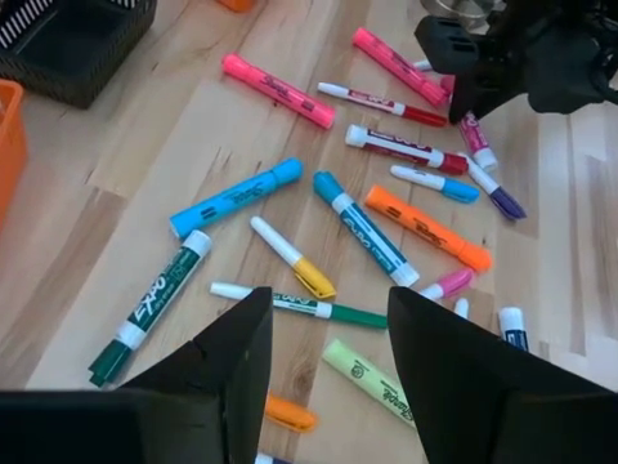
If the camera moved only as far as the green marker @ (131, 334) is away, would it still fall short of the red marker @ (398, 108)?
yes
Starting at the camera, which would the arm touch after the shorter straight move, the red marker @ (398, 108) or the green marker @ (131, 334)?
the green marker
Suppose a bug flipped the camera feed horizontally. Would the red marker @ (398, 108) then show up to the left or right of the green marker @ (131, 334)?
left
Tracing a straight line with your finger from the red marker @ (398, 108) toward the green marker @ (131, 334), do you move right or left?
left
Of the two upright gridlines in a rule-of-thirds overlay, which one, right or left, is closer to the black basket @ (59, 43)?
left
